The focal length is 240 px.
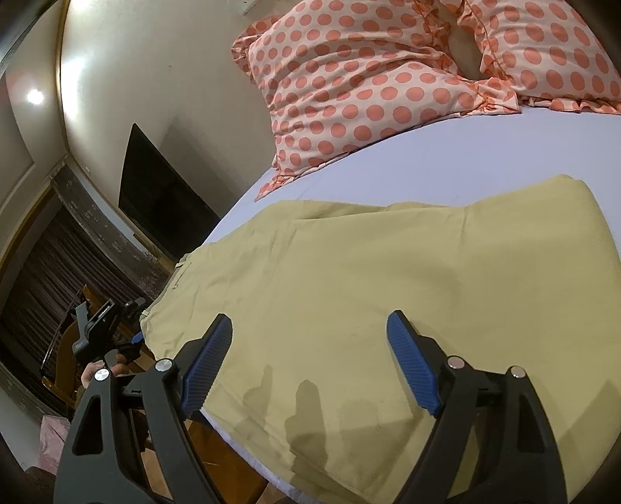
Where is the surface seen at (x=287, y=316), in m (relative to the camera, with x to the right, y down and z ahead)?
(-0.019, 0.052, 0.186)

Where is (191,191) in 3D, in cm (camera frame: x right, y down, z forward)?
(-42.4, -21.6, 76.1)

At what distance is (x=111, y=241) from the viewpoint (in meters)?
2.34

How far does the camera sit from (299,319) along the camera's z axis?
176 millimetres

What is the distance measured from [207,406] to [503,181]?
31.7 cm

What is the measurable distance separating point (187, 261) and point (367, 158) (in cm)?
40.9

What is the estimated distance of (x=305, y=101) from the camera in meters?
0.37

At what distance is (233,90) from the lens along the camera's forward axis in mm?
561

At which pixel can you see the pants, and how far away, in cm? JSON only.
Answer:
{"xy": [388, 279], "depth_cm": 15.2}

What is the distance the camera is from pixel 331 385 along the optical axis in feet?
0.41

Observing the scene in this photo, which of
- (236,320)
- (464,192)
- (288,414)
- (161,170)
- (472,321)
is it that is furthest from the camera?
(161,170)

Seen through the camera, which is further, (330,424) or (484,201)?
(484,201)

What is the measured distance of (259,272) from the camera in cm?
25.7

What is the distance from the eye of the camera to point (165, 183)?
78.3cm

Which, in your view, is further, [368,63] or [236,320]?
[368,63]

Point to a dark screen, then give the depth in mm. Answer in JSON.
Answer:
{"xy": [159, 209], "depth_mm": 953}

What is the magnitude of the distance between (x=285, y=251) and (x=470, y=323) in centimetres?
19.1

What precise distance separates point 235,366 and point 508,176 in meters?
0.28

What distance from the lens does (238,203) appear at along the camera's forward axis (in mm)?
586
